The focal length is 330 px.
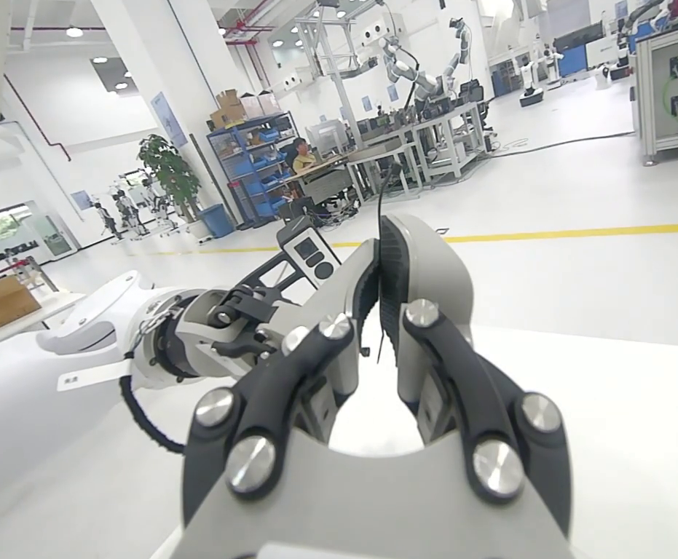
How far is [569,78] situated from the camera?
5.06 meters

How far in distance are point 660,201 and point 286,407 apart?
2804 mm

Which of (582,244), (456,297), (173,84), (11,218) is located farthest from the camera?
(11,218)

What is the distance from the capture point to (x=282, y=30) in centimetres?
613.0

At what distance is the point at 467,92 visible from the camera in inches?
146.57

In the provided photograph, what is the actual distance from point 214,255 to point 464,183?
11.406 ft

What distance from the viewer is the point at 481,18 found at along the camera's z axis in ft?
16.18

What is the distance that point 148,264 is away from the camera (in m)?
5.36

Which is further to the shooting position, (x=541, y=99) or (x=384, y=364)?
(x=541, y=99)

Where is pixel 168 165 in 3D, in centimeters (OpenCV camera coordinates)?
(-268.7, -187.2, 534.3)

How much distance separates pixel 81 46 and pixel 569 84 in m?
9.15

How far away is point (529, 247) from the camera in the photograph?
2015mm

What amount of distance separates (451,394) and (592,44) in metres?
7.44

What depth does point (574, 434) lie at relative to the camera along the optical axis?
364mm

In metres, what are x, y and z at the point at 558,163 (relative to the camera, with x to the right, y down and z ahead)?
(2.300, -1.215, 2.988)

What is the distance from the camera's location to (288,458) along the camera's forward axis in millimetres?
66

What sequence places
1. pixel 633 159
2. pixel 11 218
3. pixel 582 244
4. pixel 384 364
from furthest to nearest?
pixel 11 218 → pixel 633 159 → pixel 582 244 → pixel 384 364

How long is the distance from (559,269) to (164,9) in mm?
5973

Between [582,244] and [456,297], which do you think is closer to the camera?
[456,297]

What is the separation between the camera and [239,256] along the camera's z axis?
4280mm

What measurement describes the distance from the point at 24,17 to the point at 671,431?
8.57 meters

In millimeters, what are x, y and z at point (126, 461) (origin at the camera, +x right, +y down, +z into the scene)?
(-1047, 887, 1930)

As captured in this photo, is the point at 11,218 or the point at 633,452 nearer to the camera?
the point at 633,452
